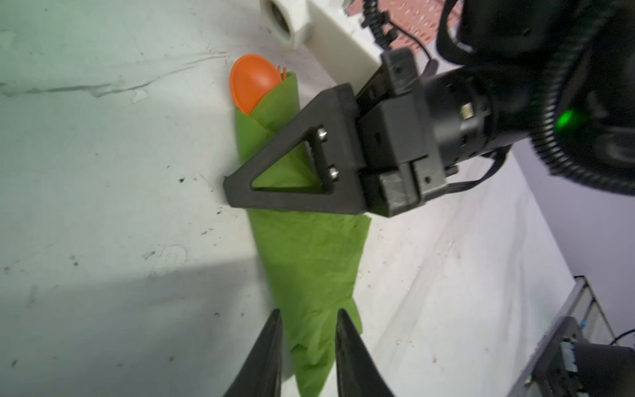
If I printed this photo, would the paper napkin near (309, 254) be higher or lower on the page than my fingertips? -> The paper napkin near (309, 254) is higher in the photo.
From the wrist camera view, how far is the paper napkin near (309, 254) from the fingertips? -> I estimate 5.0 cm.
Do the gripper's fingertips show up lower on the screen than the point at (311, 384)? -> No.
